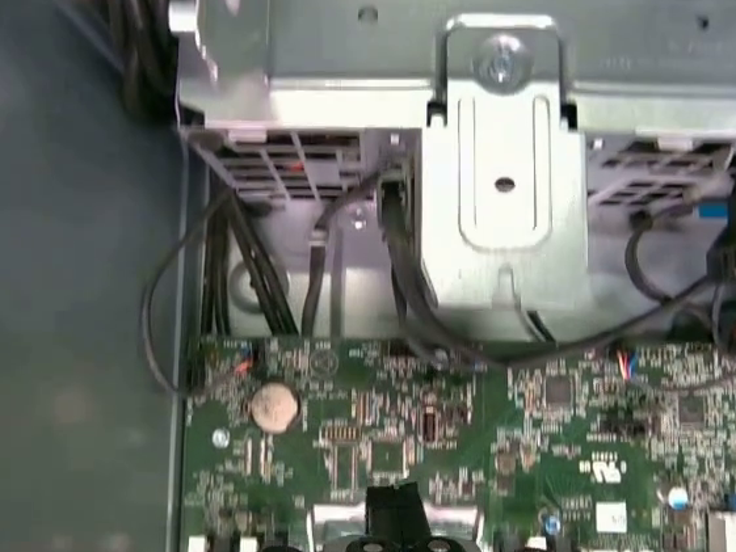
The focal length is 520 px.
Estimate the distance between the camera and point (114, 151). Use cm. Digits only. -> 17.1
I want to know how far the motherboard at (474, 420) is from the camera. Use cm. Digits only. -> 22.4
In terms of depth, which comes first from the camera: point (490, 302) or point (360, 323)? -> point (490, 302)
What distance is point (61, 399) from the camera at in cm? Digits only. -> 14.0
